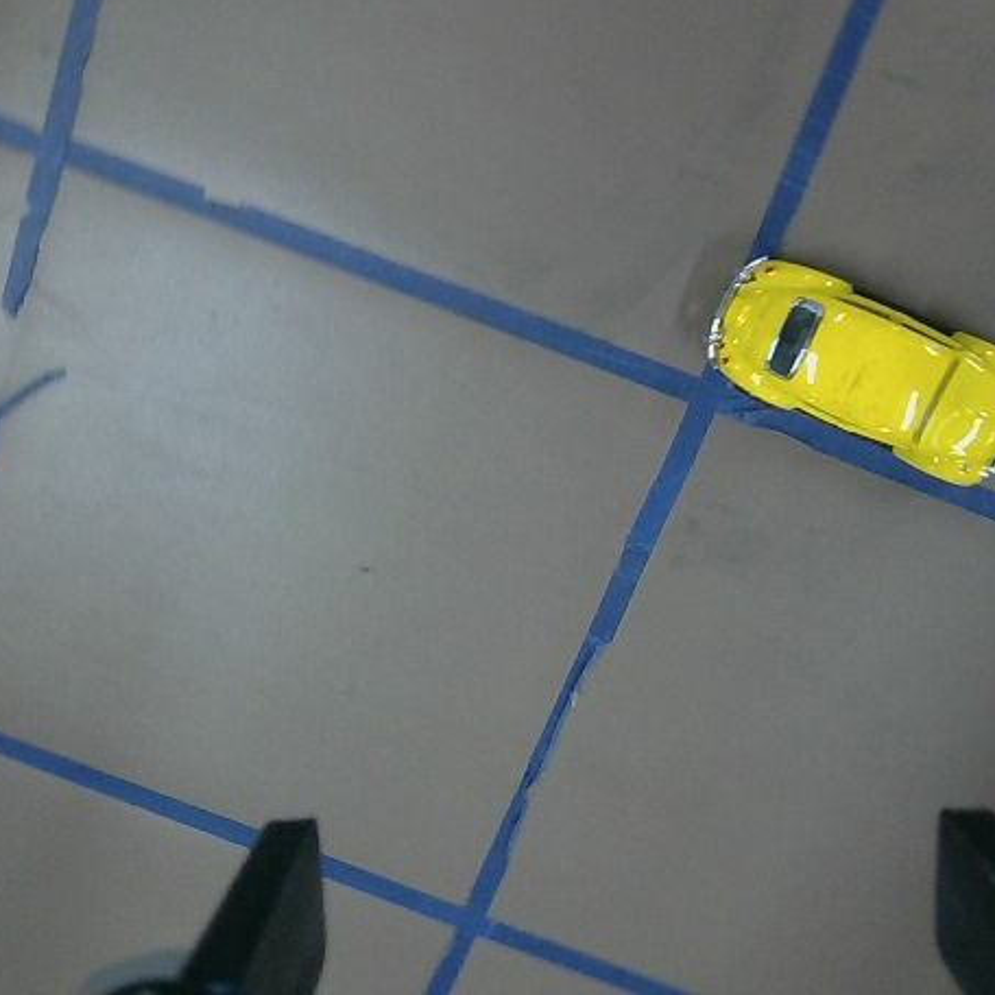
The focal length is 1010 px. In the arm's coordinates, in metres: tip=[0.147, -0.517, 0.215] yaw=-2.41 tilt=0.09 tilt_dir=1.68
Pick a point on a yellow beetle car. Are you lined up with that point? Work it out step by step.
Yellow beetle car: pixel (808, 345)
Where the gripper would land: (612, 516)
Offset right in the picture ≈ 0.065 m
Offset up in the picture ≈ 0.063 m
Picture right, in the arm's axes = (cos(yaw), sin(yaw)) = (cos(-2.41), sin(-2.41)) = (-0.744, -0.668)
Picture up, in the arm's axes = (-sin(yaw), cos(yaw)) = (0.668, -0.744)
Move = offset right · picture right + offset up · picture up = 0.065 · (-0.744, -0.668) + 0.063 · (0.668, -0.744) = (-0.006, -0.090) m
Goal = tip + move = (0.147, -0.517) + (-0.006, -0.090) = (0.141, -0.607) m
Length of the move = √((-0.006)² + (-0.090)²) = 0.090 m
Lined up (within 0.02 m)? 0.090 ≥ 0.02, so no
